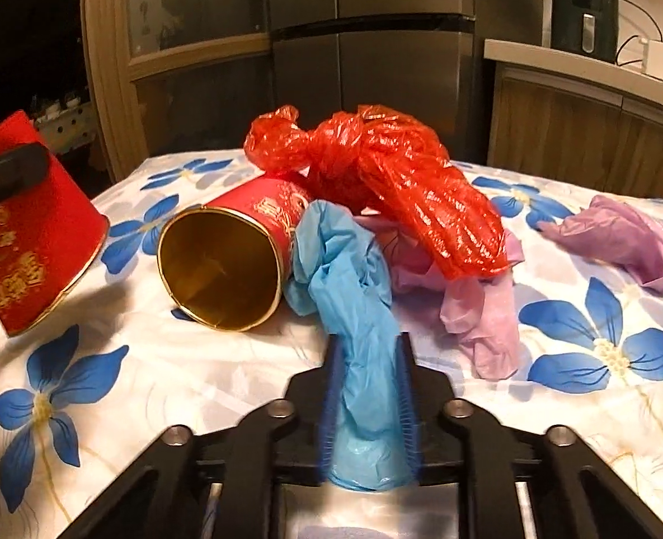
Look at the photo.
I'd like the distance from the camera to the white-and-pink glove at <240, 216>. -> I can't tell, because I don't see any white-and-pink glove.
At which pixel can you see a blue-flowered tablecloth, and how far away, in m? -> <625, 353>, 0.120 m
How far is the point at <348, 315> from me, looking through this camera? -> 0.129 m
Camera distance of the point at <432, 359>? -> 0.141 m
